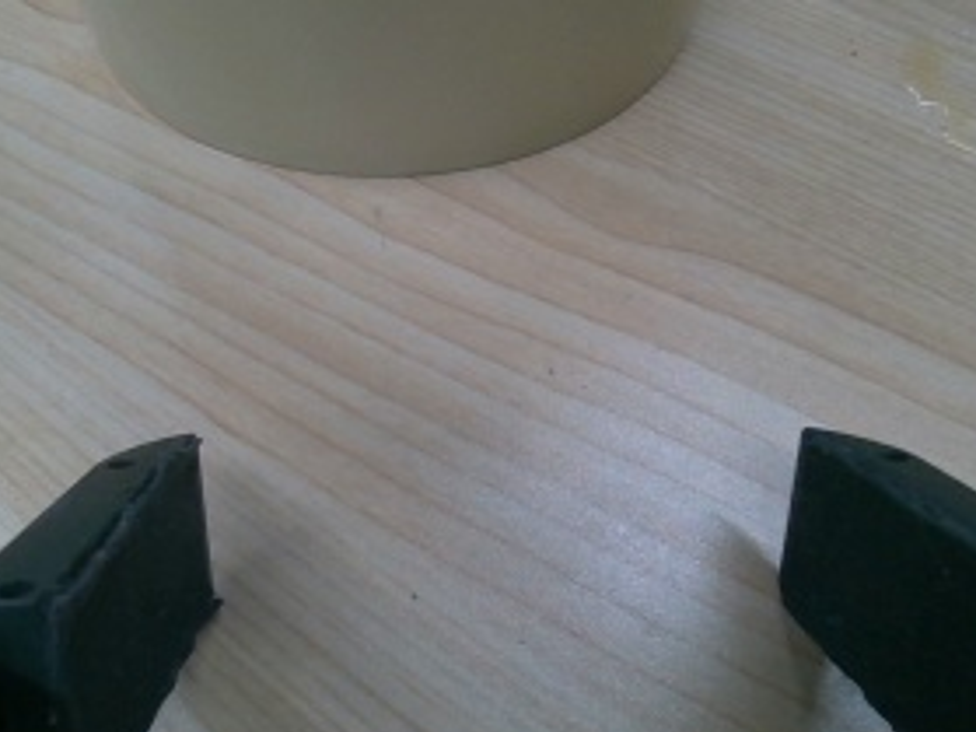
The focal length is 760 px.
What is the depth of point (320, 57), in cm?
11.8
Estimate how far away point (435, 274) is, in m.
0.127
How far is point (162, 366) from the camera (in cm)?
11.8
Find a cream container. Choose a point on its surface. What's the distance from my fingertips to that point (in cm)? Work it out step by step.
Where the fingertips would meet: at (492, 478), depth ~ 11.2 cm
Cream container: at (393, 82), depth ~ 12.2 cm
Ahead = object depth - fingertip depth = 12.2 - 11.2 = 1.0 cm
Right of the fingertips ~ -1.5 cm
Down from the fingertips ~ -6.3 cm
Distance = sqrt(ahead**2 + right**2 + down**2) = sqrt(1.0**2 + (-1.5)**2 + (-6.3)**2) = 6.6 cm
